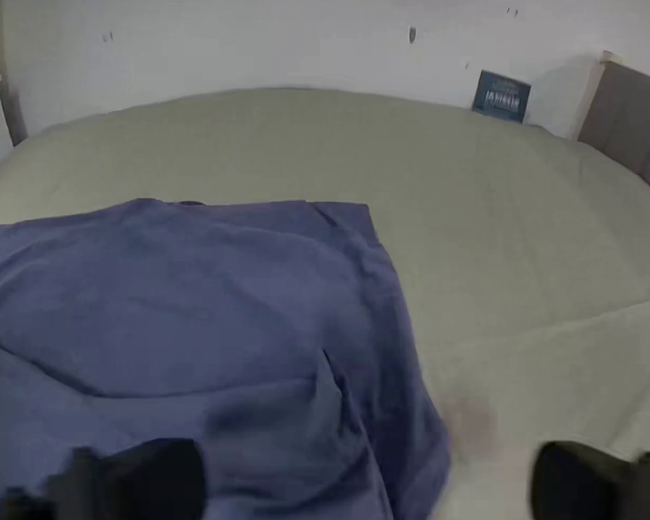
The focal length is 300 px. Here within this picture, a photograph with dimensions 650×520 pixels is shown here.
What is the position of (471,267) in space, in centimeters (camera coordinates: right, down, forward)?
(12.5, 0.5, 24.0)

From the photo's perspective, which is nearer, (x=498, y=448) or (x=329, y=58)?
(x=498, y=448)

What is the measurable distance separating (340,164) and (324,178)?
0.04m

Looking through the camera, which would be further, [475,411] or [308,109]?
[308,109]

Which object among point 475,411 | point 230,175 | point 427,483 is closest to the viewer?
point 427,483

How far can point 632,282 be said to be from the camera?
22.5cm

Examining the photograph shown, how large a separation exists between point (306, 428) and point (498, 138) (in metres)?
0.62

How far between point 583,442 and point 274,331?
238mm

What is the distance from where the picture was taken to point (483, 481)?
0.12 m

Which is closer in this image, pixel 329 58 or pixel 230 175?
pixel 230 175

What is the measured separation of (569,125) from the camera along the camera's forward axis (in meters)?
0.73

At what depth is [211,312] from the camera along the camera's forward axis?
220mm

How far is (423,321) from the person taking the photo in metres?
0.20

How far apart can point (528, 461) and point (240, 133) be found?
1.793ft

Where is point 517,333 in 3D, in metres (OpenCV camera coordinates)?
(0.144, 0.053, 0.191)

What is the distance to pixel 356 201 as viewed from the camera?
31.0 centimetres

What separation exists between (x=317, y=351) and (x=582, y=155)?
763 millimetres

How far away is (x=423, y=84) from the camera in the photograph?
2.544 feet

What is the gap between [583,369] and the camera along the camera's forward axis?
163 millimetres

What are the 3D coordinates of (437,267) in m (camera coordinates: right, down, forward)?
(0.093, 0.005, 0.240)

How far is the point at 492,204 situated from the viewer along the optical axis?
316 mm

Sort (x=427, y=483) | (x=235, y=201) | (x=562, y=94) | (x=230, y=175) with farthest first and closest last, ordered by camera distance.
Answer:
(x=562, y=94) > (x=230, y=175) > (x=235, y=201) > (x=427, y=483)

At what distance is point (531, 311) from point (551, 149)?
1.758 feet
